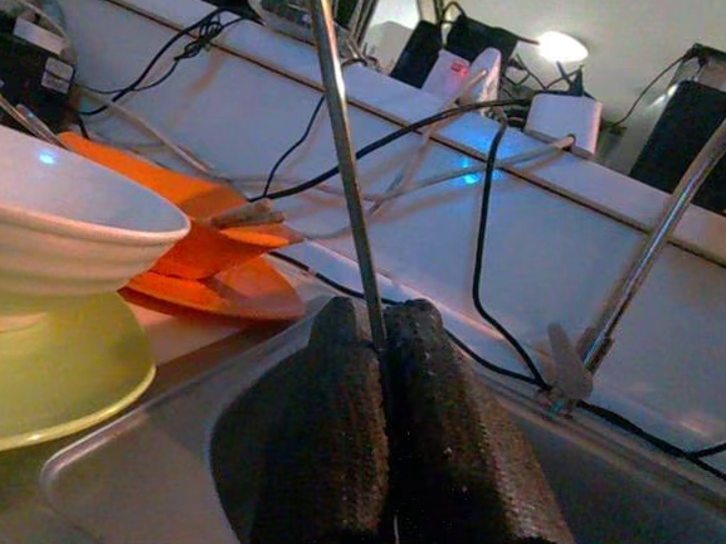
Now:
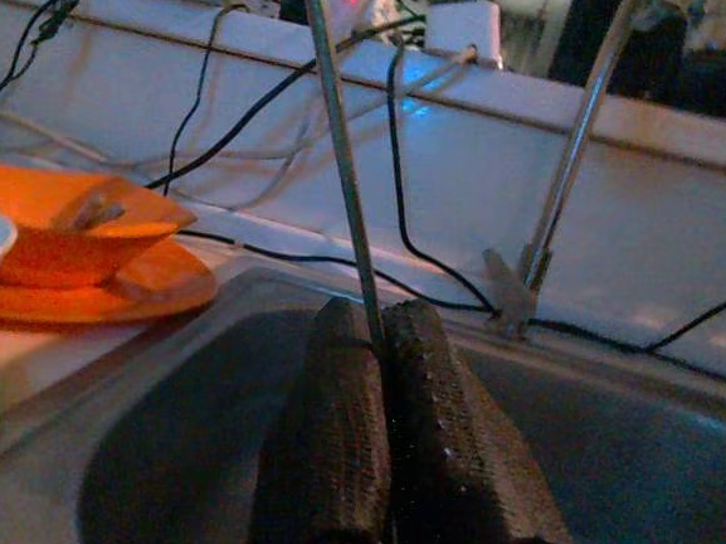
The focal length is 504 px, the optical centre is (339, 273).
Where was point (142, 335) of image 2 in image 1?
[241, 333]
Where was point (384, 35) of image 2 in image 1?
[483, 111]
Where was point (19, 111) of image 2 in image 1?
[137, 113]
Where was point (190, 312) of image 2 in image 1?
[278, 322]
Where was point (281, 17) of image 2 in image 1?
[395, 76]
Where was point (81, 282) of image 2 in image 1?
[190, 274]
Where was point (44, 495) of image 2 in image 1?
[189, 449]
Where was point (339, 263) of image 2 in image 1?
hidden
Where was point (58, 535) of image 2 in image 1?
[206, 485]
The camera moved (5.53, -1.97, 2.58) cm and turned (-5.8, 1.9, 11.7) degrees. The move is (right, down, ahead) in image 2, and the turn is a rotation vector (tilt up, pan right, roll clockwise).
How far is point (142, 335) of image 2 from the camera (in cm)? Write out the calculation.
Match in image 1: (241, 333)
Lens distortion: small
With the camera's turn undone = (241, 333) rotated by (5.8, -1.9, -11.7) degrees = (234, 303)
Parallax in x = 234 - 142 = 92 px
Pixels from centre = 234 - 339 = -105 px
Depth = (focal length * move right - pixels from centre * move ahead) / parallax = (504 * 5.53 - (-105) * 2.58) / 92 = (2787.12 - (-270.9)) / 92 = 3058.02 / 92 = 33.2 cm
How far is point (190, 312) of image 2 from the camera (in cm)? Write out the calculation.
Match in image 1: (278, 322)
Lens distortion: small
With the camera's turn undone = (278, 322) rotated by (5.8, -1.9, -11.7) degrees = (268, 284)
Parallax in x = 268 - 190 = 78 px
Pixels from centre = 268 - 339 = -71 px
Depth = (focal length * move right - pixels from centre * move ahead) / parallax = (504 * 5.53 - (-71) * 2.58) / 78 = (2787.12 - (-183.18)) / 78 = 2970.3 / 78 = 38.1 cm
